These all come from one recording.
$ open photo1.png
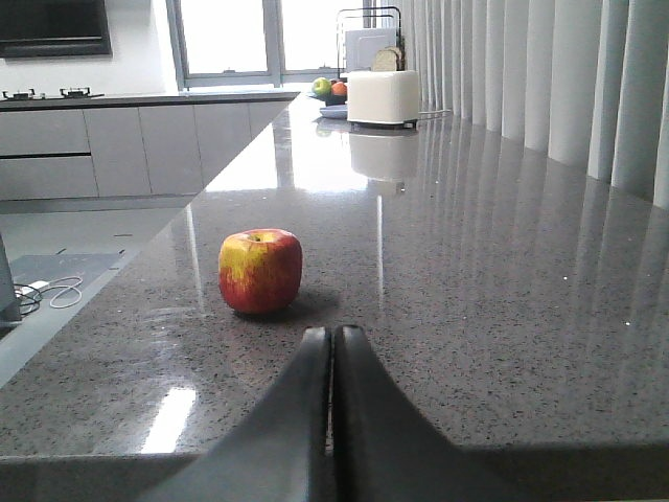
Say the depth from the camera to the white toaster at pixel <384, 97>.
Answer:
Maybe 1639 millimetres.
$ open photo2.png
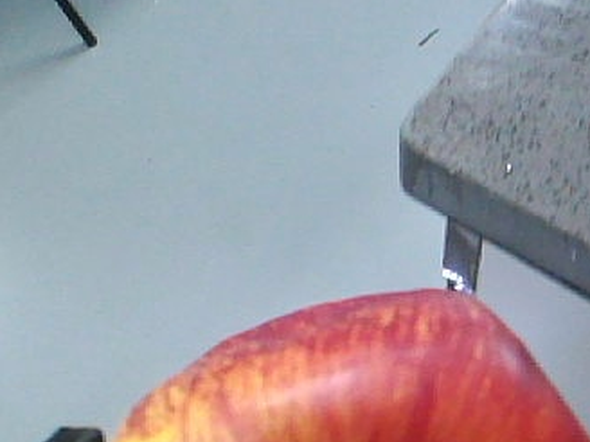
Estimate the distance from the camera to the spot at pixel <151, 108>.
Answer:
Depth: 1456 millimetres.
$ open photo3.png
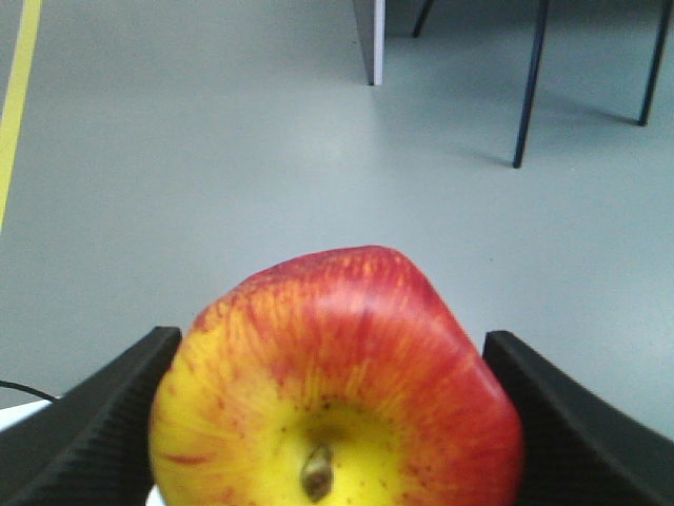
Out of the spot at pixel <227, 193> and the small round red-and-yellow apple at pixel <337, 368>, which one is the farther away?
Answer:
Farther: the spot at pixel <227, 193>
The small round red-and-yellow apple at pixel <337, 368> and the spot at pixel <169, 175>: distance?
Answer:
The distance is about 1354 millimetres.
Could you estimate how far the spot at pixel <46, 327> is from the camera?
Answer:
Estimated at 1209 millimetres.
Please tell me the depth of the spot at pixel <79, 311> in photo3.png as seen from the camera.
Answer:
That's 1225 millimetres.
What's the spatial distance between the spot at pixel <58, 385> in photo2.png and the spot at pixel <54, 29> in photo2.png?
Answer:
That's roughly 636 millimetres.
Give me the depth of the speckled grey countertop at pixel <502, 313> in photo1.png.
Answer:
About 427 millimetres.
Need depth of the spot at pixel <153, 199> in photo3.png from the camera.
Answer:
1340 millimetres.
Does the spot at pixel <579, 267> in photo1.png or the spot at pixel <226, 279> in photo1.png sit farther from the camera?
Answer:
The more distant is the spot at pixel <579, 267> in photo1.png.
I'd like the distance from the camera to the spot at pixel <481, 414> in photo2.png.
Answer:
Close to 89 millimetres.
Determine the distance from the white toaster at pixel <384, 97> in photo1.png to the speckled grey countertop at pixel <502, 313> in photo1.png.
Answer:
Just about 1309 millimetres.
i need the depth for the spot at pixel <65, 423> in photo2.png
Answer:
I'd say 1218 millimetres.
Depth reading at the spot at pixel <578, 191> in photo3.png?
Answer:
I'd estimate 1274 millimetres.
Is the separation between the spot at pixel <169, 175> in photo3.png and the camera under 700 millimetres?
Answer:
No.
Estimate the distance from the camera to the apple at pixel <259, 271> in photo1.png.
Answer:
Approximately 419 millimetres.
